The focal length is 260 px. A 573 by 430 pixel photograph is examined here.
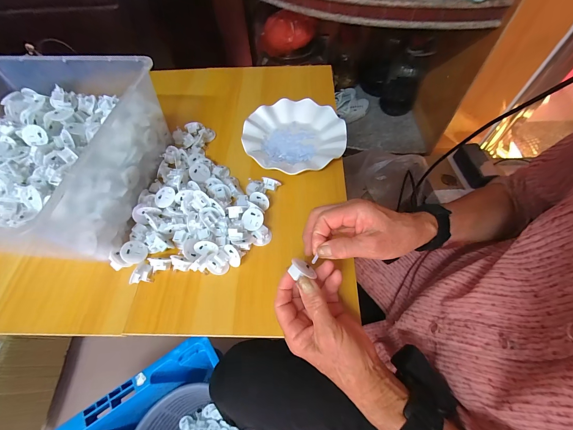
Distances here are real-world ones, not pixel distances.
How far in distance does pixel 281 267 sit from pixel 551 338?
278mm

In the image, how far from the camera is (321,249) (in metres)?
0.29

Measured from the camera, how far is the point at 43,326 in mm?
325

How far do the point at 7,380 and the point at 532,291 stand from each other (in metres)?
1.11

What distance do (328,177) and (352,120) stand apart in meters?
0.89

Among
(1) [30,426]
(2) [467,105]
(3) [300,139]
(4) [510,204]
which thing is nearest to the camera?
(4) [510,204]

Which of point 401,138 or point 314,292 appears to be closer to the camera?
point 314,292

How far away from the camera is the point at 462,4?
0.66 m

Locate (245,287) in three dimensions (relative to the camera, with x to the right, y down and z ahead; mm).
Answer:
(-54, 98, 342)

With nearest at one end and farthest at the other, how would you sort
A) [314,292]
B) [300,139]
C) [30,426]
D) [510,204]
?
[314,292] → [510,204] → [300,139] → [30,426]

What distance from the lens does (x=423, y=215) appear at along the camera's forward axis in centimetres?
29.9

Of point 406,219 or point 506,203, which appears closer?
point 406,219

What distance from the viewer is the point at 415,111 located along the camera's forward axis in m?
1.19

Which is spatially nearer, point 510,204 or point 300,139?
point 510,204

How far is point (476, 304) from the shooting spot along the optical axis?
28.7 centimetres

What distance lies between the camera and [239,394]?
1.209 feet

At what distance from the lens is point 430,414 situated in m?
0.24

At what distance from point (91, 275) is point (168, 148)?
0.23 meters

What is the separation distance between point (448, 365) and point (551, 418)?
4.34 inches

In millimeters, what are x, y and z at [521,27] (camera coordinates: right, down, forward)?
(623, -496, 676)

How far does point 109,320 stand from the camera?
0.33 metres

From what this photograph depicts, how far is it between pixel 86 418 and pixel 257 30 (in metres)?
1.38

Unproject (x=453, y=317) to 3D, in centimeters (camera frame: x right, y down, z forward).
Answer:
(20.2, 12.3, 30.6)
